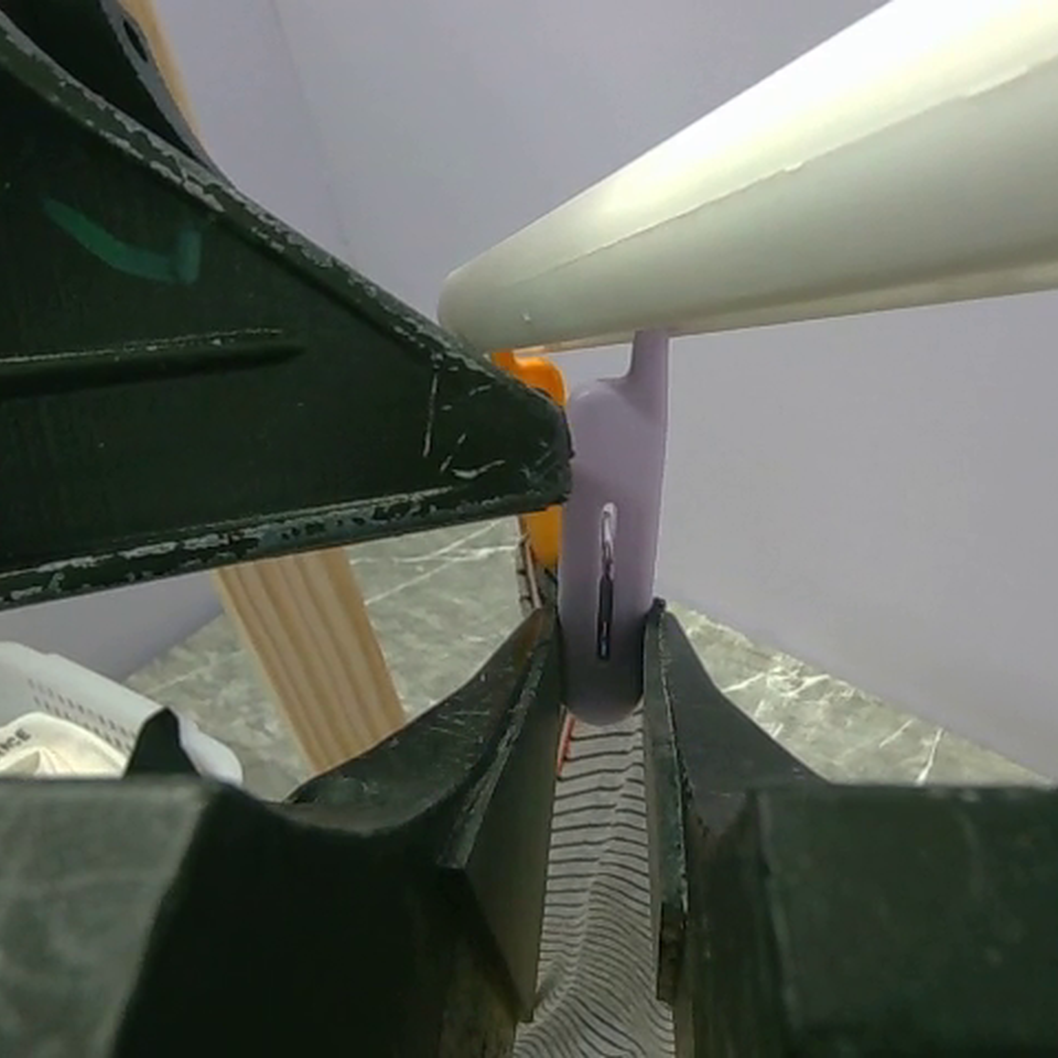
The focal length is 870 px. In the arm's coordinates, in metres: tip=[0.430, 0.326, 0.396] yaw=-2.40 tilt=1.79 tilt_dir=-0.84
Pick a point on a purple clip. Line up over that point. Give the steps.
Purple clip: pixel (618, 417)
Where the gripper would land: (600, 632)
Error right in the image ≈ 0.008 m
Error up in the image ≈ 0.001 m
Image right, in the arm's axes = (cos(yaw), sin(yaw)) = (cos(-2.40), sin(-2.40)) = (-0.737, -0.675)
Image up, in the arm's axes = (-sin(yaw), cos(yaw)) = (0.675, -0.737)
Move = error right × image right + error up × image up = 0.008 × (-0.737, -0.675) + 0.001 × (0.675, -0.737) = (-0.005, -0.006) m
New position = tip + move = (0.430, 0.326) + (-0.005, -0.006) = (0.425, 0.320) m
Distance to move = √((-0.005)² + (-0.006)²) = 0.008 m
Lined up already (within 0.02 m)? 0.008 < 0.02, so yes
